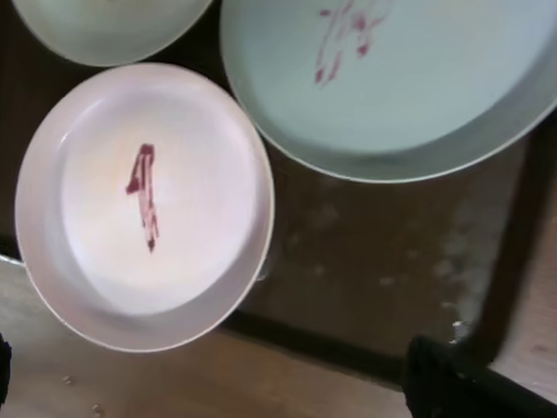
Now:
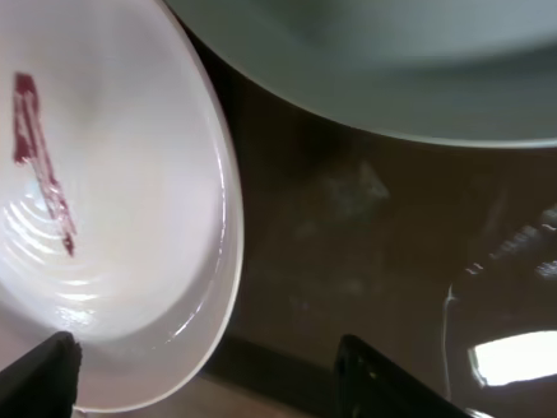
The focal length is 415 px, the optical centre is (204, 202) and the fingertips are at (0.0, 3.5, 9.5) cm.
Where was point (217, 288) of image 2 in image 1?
[249, 266]
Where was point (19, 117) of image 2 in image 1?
[138, 167]
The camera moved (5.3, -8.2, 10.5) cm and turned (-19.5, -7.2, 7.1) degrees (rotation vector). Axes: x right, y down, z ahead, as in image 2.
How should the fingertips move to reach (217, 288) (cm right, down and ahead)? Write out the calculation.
In image 1: (249, 266)
Lens distortion: small
With the camera's turn undone = (249, 266) rotated by (19.5, 7.2, -7.1) degrees = (303, 114)
Parallax in y = 114 − 288 = -174 px
Pixels from centre = 114 − 202 = -88 px
Depth = (focal length × move down − pixels from centre × move ahead) ÷ parallax = (415 × (-8.2) − (-88) × 10.5) ÷ (-174) = (-3403 − (-924)) ÷ (-174) = -2479 ÷ (-174) = 14.2 cm
Right of the camera = (x − centre x) × depth ÷ focal length = (217 − 204) × 14.2 ÷ 415 = 0.4 cm
Down from the camera = (y − centre y) × depth ÷ focal length = (288 − 202) × 14.2 ÷ 415 = 2.9 cm
Offset = (right, down, depth) − fingertips = (0.4, 2.9, 14.2) − (0.0, 3.5, 9.5) = (0.4, -0.6, 4.7) cm
Would the fingertips close on that exact spot? no
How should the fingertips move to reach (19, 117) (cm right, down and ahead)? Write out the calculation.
In image 1: (138, 167)
Lens distortion: small
With the camera's turn undone = (138, 167) rotated by (19.5, 7.2, -7.1) degrees = (174, 22)
Parallax in x = 174 − 19 = 155 px
Pixels from centre = 174 − 204 = -30 px
Depth = (focal length × move right − pixels from centre × move ahead) ÷ parallax = (415 × 5.3 − (-30) × 10.5) ÷ 155 = (2199.5 − (-315)) ÷ 155 = 2514.5 ÷ 155 = 16.2 cm
Right of the camera = (x − centre x) × depth ÷ focal length = (19 − 204) × 16.2 ÷ 415 = -7.2 cm
Down from the camera = (y − centre y) × depth ÷ focal length = (117 − 202) × 16.2 ÷ 415 = -3.3 cm
Offset = (right, down, depth) − fingertips = (-7.2, -3.3, 16.2) − (0.0, 3.5, 9.5) = (-7.2, -6.8, 6.7) cm
Would the fingertips close on that exact spot? no
